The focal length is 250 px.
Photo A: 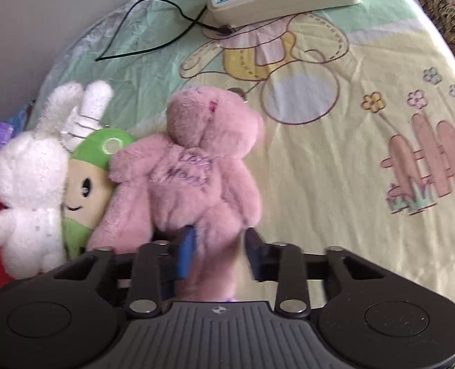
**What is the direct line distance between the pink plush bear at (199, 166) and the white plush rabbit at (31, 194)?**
Roughly 12.5 cm.

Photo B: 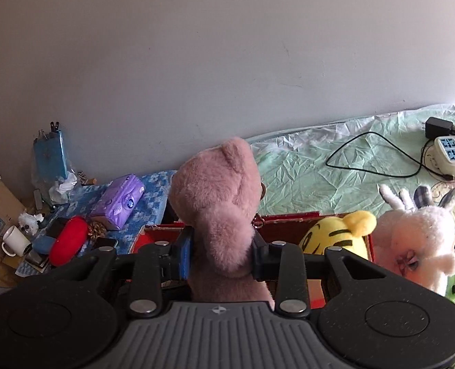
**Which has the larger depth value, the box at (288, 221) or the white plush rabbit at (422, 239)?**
The box.

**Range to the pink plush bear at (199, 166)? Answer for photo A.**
Roughly 15.3 cm.

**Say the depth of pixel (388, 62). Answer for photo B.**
Roughly 47.0 cm.

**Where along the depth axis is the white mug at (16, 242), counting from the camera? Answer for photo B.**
Roughly 65.6 cm.

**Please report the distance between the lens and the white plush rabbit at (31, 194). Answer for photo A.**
Roughly 14.4 cm.

